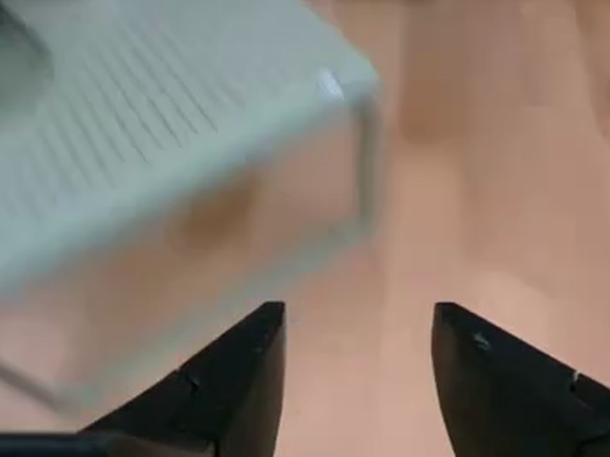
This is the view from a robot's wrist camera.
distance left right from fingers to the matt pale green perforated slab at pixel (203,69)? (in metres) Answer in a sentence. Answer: Laterally, the matt pale green perforated slab at pixel (203,69) lies away from the gripper tips by 0.058 m to the left.
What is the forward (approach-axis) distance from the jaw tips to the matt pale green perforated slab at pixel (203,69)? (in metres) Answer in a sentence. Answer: Looking down the gripper's axis, the fingertips are behind the matt pale green perforated slab at pixel (203,69) by 0.172 m.
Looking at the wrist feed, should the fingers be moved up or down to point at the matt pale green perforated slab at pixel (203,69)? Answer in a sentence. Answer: In the camera picture, the jaws need to travel toward the matt pale green perforated slab at pixel (203,69) by going up.
